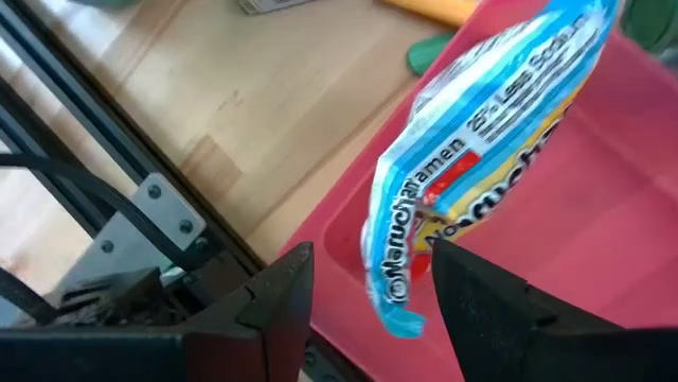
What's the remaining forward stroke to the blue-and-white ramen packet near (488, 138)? Still 0.6 in.
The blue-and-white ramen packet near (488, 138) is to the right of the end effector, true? Yes
